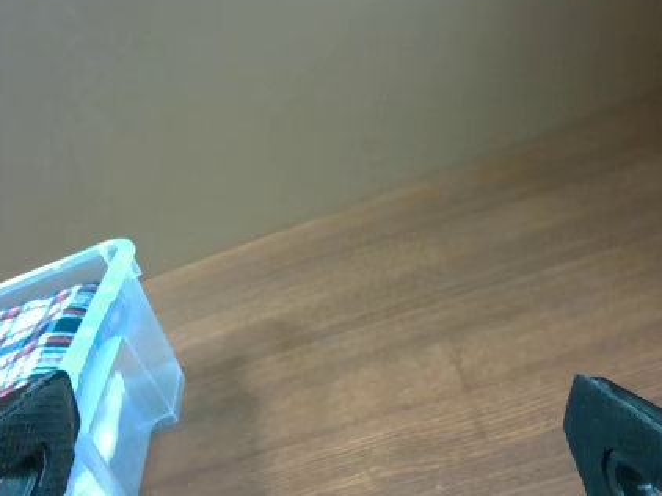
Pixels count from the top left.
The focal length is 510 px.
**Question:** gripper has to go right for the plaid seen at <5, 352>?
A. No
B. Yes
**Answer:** A

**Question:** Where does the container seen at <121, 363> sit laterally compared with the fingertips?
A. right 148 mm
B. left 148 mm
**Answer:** B

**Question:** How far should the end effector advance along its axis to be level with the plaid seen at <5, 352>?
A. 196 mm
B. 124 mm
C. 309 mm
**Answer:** A

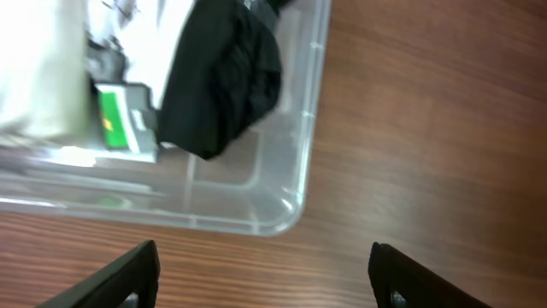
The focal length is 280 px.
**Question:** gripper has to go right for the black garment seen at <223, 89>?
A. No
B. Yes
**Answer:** A

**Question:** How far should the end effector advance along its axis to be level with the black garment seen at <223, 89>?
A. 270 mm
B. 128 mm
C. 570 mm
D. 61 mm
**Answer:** B

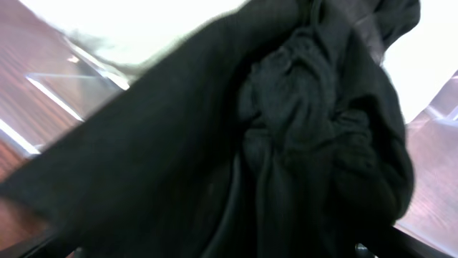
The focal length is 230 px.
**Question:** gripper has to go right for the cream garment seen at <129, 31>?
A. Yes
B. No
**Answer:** B

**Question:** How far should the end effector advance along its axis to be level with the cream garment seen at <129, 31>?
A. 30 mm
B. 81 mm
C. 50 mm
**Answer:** B

